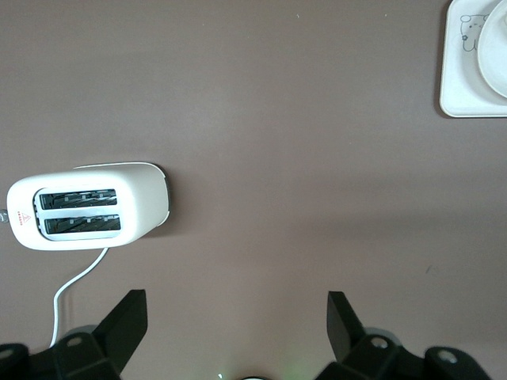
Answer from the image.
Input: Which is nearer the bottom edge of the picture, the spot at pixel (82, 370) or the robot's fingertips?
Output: The spot at pixel (82, 370) is closer to the bottom edge than the robot's fingertips.
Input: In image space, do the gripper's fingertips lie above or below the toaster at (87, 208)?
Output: The gripper's fingertips appear below the toaster at (87, 208) in the photo.
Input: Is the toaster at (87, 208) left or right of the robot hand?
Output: Left, I think.
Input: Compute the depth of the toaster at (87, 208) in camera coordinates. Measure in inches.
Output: Estimated at 20.1 inches.
